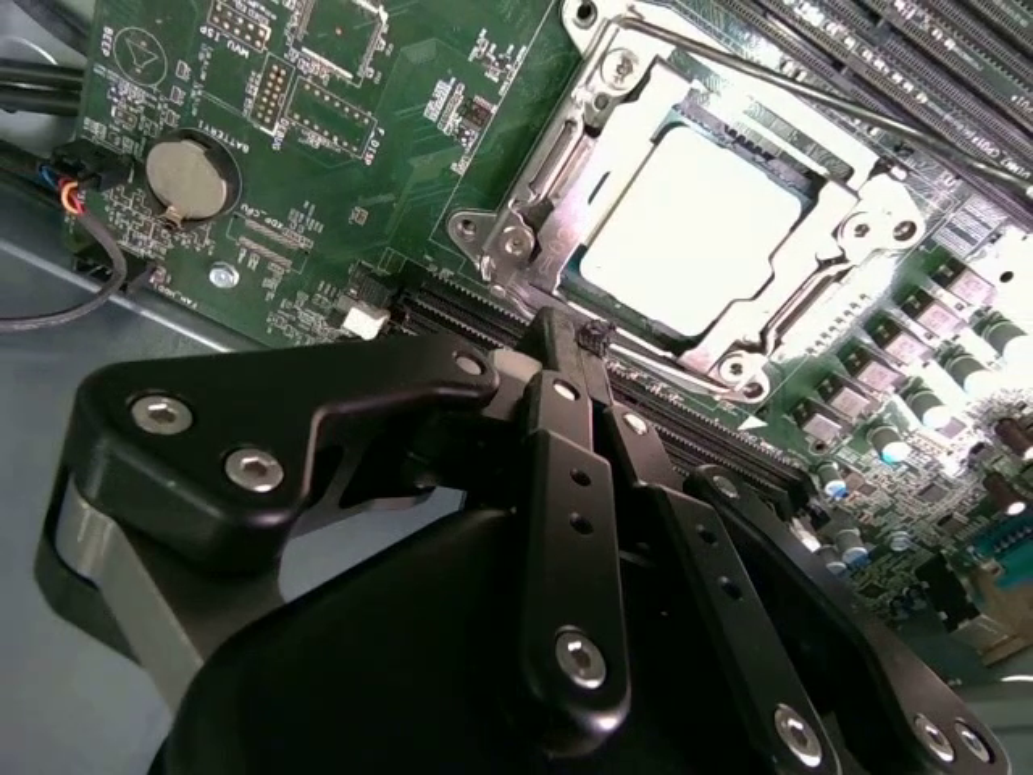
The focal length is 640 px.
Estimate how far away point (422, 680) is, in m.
0.063
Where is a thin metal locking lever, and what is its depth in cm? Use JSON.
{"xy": [807, 89], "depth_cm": 14.0}
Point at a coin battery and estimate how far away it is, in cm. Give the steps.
Location: (189, 175)
Edge pixels: (152, 196), (230, 157)
Span in pixels = √((230 - 152)² + (196 - 157)²) = 87 px
Physical span ≈ 2.3 cm
Depth = focal length · physical span / span in pixels = 640 · 2.3 / 87 = 16.9 cm
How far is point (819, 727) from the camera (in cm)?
6.8
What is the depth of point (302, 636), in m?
0.062
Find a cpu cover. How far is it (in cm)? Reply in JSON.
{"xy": [840, 226], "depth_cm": 15.2}
